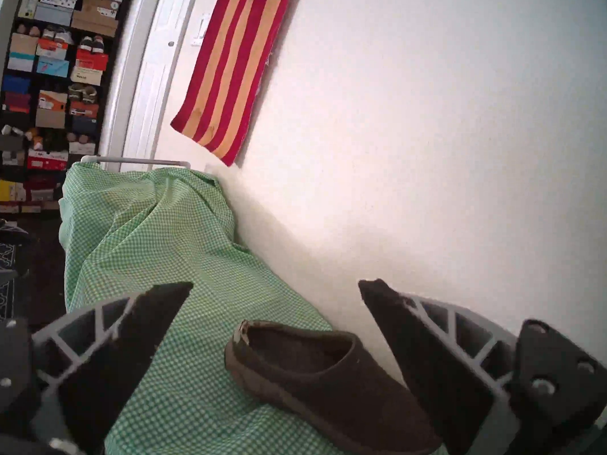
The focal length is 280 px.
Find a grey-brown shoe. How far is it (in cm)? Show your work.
Pixel: (319, 375)
Edge pixels: (314, 427), (363, 346)
Size in the image = √((363 − 314)² + (427 − 346)²) = 95 px
Actual size ≈ 9.6 cm
Distance = focal length × actual size ÷ size in the image = 280 × 9.6 ÷ 95 = 28.3 cm
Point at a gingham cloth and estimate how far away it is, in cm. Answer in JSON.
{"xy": [190, 438], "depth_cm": 22.3}
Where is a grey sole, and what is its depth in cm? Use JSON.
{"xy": [248, 379], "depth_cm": 28.2}
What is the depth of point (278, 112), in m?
0.586
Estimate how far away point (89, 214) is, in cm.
48.7
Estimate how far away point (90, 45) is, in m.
1.627
